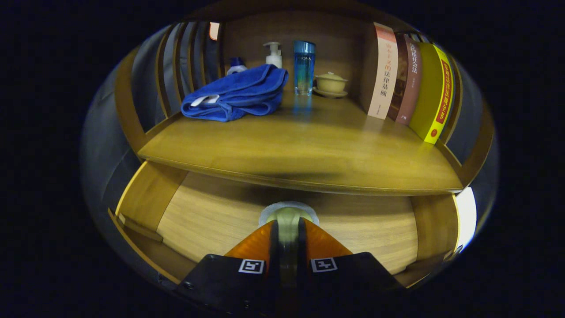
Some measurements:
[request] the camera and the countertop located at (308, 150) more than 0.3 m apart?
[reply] no
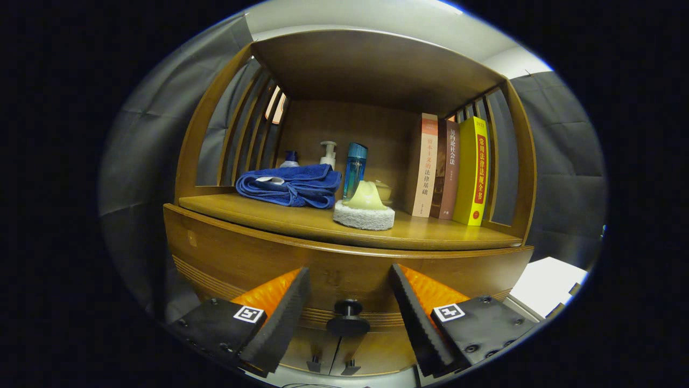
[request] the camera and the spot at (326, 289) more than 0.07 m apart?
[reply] yes
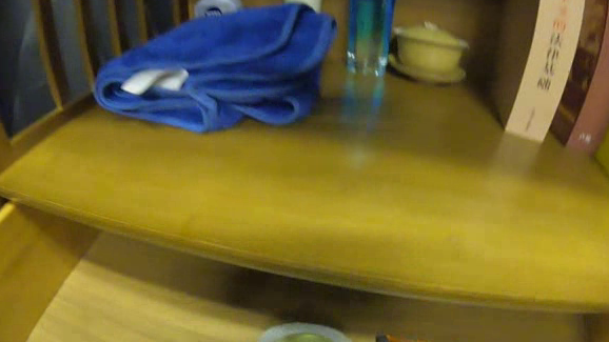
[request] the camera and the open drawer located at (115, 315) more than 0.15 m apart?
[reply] yes
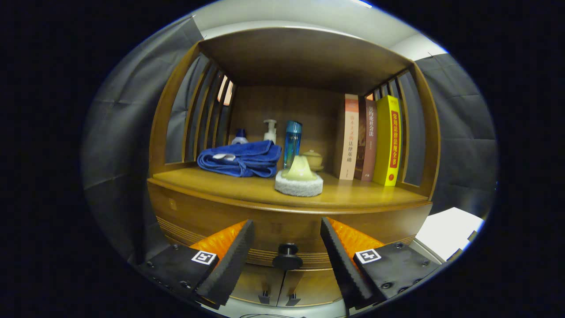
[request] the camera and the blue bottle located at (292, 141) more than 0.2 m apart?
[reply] yes
